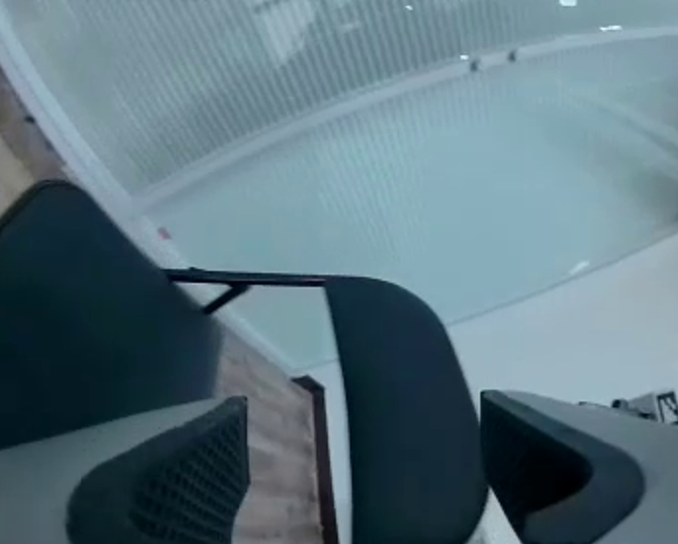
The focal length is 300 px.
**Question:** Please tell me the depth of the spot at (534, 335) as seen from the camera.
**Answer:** approx. 119.6 cm

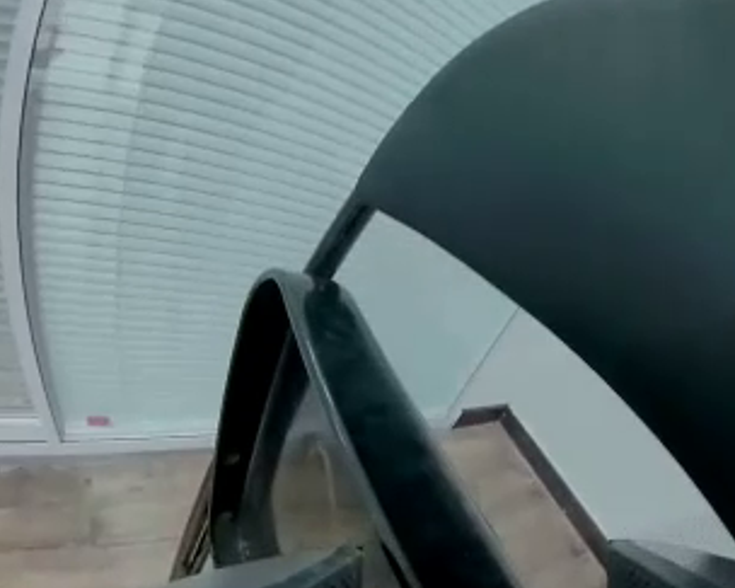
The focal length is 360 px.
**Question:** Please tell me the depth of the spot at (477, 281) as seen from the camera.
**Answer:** approx. 88.1 cm

